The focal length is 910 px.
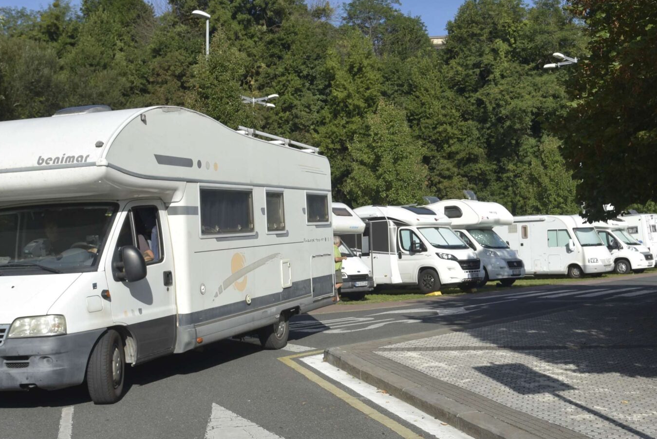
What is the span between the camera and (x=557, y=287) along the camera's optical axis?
26.8 metres

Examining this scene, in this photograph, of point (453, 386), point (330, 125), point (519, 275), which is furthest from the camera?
point (330, 125)

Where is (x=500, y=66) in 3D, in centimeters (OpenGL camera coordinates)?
(1135, 1008, -5935)

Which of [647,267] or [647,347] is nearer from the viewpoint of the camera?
[647,347]

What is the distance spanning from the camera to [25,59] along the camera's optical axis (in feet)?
114

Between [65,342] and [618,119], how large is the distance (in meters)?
7.44

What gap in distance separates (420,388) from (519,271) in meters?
21.2

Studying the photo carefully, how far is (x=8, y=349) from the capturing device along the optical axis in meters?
9.07

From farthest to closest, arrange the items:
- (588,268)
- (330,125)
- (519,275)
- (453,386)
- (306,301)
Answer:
(330,125)
(588,268)
(519,275)
(306,301)
(453,386)

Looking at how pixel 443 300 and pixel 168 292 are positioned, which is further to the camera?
pixel 443 300

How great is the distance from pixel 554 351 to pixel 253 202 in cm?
458

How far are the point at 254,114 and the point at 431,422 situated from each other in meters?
31.7

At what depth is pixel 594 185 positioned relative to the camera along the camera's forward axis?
14124 mm

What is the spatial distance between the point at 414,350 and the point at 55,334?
5.07 meters

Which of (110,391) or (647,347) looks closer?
(110,391)

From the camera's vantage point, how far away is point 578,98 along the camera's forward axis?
14913 millimetres

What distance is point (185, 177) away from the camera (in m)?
11.1

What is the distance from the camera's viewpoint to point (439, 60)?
214ft

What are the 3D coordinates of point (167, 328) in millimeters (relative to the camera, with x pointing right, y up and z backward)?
(-1826, -1244, -10766)

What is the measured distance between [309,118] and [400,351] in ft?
136

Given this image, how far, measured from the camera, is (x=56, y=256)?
9868mm

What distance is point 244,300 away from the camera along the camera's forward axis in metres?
12.5

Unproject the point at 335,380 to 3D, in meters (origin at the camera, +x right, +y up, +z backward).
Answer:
(0.09, -1.88, -10.83)
